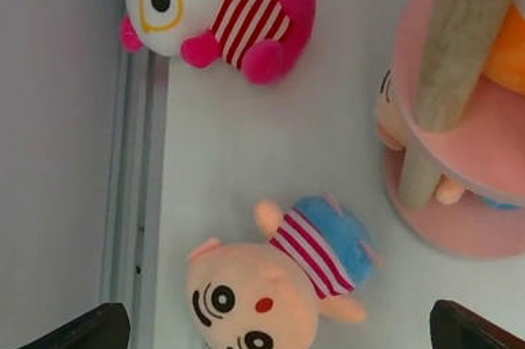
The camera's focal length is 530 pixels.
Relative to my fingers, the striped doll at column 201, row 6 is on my left.
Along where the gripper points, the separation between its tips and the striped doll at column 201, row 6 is 16.3 in.
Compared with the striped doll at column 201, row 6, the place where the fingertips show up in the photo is lower.
